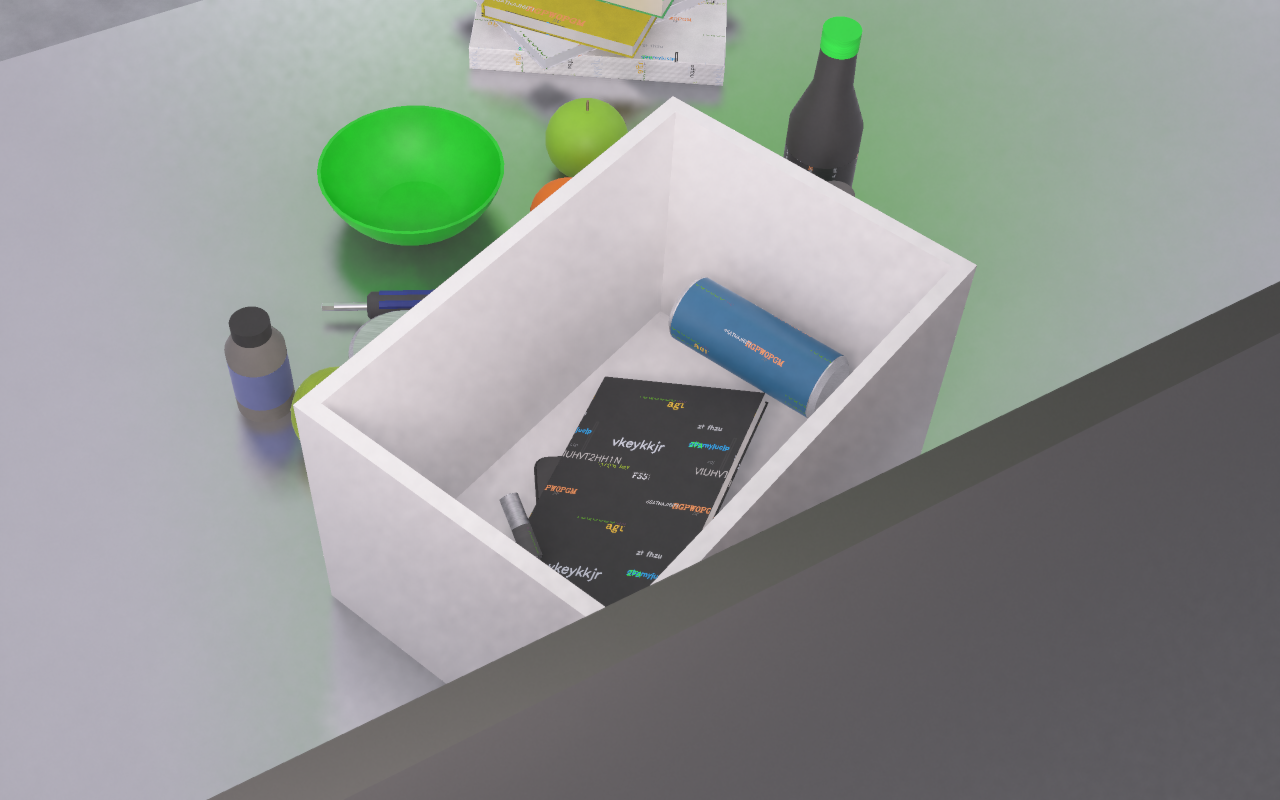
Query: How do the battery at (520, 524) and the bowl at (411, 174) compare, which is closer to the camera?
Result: battery
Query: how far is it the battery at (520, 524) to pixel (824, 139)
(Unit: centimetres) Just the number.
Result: 39.3
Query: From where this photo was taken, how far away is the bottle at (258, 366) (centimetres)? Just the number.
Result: 120.0
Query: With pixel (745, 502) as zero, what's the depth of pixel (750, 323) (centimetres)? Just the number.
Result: 22.9
